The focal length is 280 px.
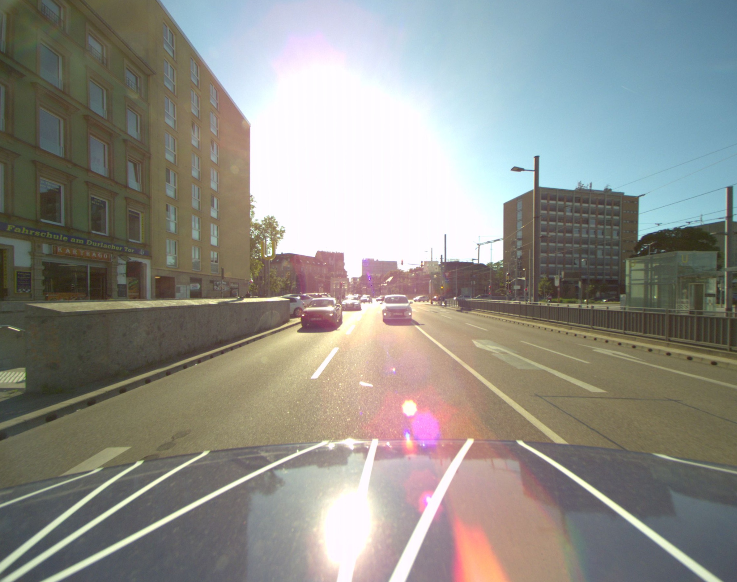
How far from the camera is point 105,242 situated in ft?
56.1

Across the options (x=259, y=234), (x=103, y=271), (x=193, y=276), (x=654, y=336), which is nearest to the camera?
(x=654, y=336)

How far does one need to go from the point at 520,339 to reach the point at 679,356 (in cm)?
432

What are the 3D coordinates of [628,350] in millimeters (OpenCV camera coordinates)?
(8078, 1850, 8466)

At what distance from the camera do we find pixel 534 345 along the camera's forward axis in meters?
9.59

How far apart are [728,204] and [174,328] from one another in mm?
26041

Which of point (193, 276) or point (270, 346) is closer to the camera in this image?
point (270, 346)

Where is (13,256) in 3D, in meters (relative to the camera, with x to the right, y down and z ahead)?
(-15.63, -1.48, 12.87)

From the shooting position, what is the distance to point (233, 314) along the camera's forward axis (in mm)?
9567

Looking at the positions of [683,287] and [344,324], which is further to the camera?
[683,287]

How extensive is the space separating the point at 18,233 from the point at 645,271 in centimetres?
3624

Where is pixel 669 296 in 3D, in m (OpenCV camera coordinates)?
(20.10, 0.36, 18.27)

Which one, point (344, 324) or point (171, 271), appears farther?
point (171, 271)

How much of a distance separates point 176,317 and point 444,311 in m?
24.0

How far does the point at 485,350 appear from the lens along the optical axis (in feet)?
30.4

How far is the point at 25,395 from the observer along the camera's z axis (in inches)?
166

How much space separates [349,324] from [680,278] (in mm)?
21738

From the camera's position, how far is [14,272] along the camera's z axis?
42.3 ft

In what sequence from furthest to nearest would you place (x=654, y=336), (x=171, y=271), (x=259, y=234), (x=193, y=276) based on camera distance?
1. (x=259, y=234)
2. (x=193, y=276)
3. (x=171, y=271)
4. (x=654, y=336)

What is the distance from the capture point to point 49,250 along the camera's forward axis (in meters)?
14.1

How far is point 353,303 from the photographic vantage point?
89.1ft

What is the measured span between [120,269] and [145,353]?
16489 mm

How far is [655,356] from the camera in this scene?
25.2 ft
